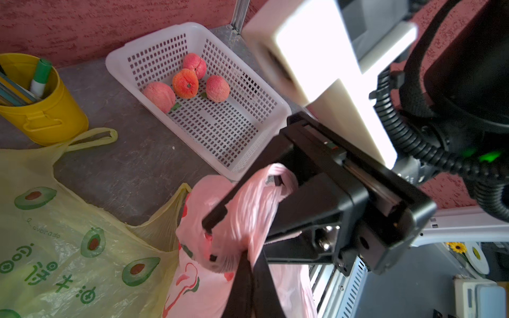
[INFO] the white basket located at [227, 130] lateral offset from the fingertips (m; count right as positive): -0.070
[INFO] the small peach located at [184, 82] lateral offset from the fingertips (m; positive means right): -0.165
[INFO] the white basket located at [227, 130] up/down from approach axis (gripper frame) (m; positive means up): -0.073
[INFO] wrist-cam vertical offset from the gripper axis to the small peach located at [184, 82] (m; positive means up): 0.045
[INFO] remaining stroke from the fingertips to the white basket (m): 0.409
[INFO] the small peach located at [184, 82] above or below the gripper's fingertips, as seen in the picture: above
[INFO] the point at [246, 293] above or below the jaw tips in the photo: below
